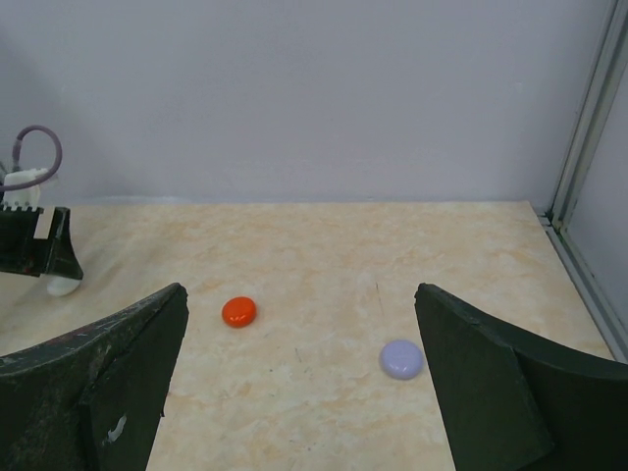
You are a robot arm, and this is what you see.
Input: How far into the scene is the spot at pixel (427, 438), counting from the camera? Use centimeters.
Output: 39.2 centimeters
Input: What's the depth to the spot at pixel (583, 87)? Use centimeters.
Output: 59.5 centimeters
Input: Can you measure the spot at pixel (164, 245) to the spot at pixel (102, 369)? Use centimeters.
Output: 67.1 centimeters
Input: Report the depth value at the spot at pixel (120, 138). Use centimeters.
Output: 79.2 centimeters
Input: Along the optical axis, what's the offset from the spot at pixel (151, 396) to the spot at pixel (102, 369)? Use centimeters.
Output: -2.7 centimeters
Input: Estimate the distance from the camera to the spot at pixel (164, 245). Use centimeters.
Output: 71.9 centimeters
